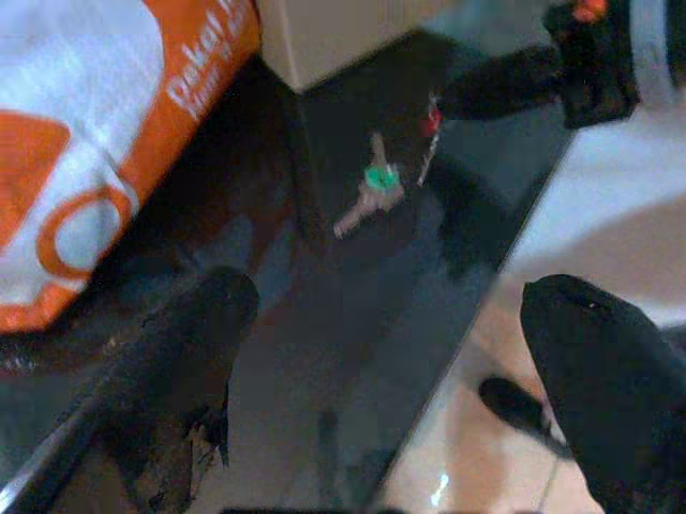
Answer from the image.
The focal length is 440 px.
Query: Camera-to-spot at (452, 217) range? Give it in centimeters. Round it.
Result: about 27 cm
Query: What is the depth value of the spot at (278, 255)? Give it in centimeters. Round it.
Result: about 26 cm
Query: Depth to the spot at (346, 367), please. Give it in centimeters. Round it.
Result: about 24 cm
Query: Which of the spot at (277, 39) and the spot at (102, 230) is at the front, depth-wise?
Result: the spot at (102, 230)
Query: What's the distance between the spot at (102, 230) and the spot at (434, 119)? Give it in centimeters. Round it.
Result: about 22 cm
